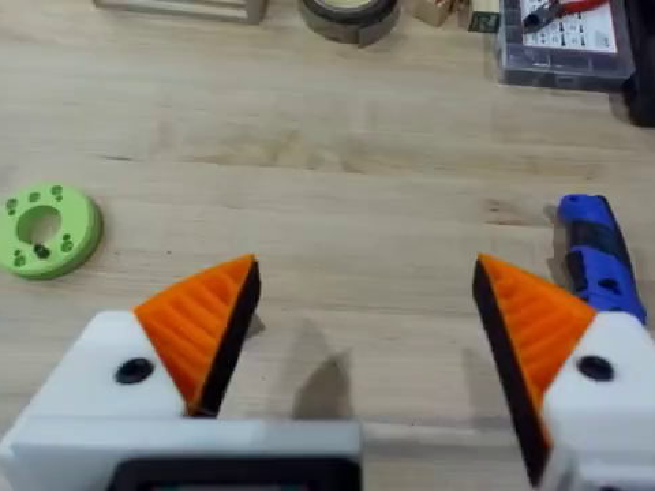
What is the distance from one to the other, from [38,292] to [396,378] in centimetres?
31.3

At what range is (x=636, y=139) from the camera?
48.8 centimetres

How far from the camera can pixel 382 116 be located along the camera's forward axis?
1.653ft

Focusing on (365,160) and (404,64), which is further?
(404,64)

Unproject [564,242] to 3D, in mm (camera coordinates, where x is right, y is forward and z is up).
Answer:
(218, 449, 3)

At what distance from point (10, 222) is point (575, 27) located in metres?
0.569

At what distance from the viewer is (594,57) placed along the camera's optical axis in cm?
48.5

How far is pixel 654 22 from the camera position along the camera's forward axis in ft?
1.597

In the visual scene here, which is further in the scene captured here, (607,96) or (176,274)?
(607,96)

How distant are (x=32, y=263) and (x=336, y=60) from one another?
34.9 centimetres

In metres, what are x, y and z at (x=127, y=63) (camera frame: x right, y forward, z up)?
(-0.210, 0.535, 0.193)

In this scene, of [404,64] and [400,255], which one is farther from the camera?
[404,64]

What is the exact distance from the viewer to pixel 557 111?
503 millimetres

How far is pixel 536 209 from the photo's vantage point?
0.462m

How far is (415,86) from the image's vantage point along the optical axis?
517 mm

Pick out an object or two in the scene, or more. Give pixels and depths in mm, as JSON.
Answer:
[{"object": "blue screwdriver", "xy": [599, 257], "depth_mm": 405}]

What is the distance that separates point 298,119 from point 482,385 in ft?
1.001

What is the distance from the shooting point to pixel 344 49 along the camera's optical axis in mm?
538
